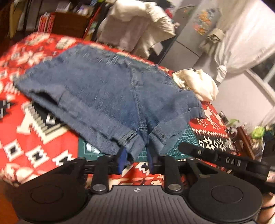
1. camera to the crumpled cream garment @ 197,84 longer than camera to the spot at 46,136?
Yep.
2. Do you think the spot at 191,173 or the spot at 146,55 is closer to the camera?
The spot at 191,173.
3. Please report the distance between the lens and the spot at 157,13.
61.6 cm.
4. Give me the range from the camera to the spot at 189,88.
51.4 cm.
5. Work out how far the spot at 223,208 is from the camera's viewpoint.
3.7 cm.
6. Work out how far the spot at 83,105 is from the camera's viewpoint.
21.1 cm.
